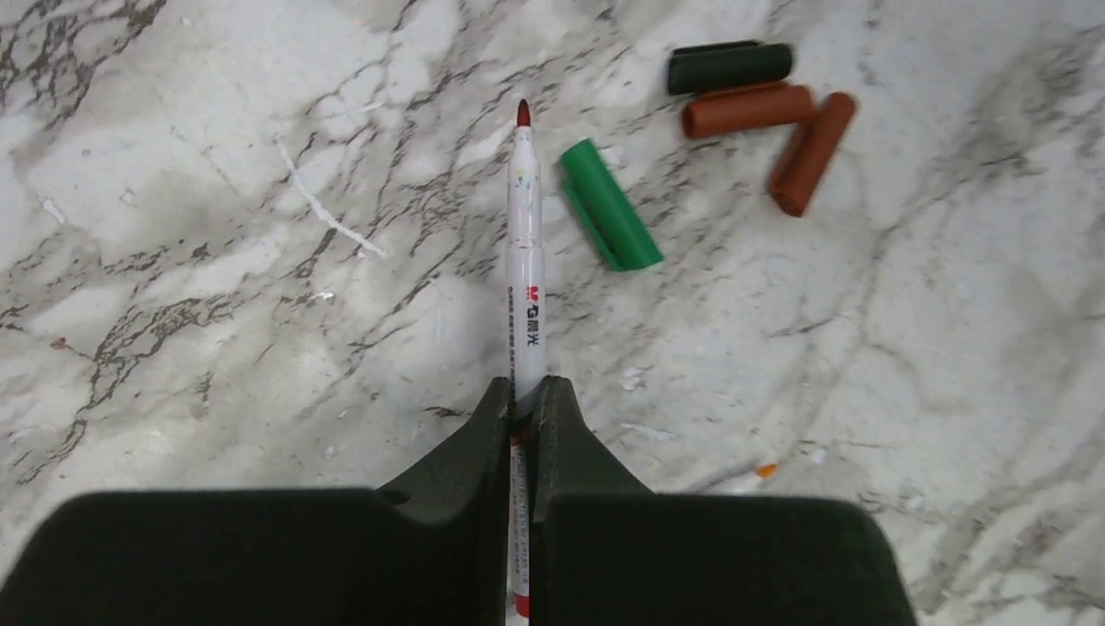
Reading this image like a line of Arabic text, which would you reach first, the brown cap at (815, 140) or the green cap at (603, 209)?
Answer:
the brown cap
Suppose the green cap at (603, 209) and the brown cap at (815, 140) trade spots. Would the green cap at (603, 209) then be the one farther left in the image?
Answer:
no
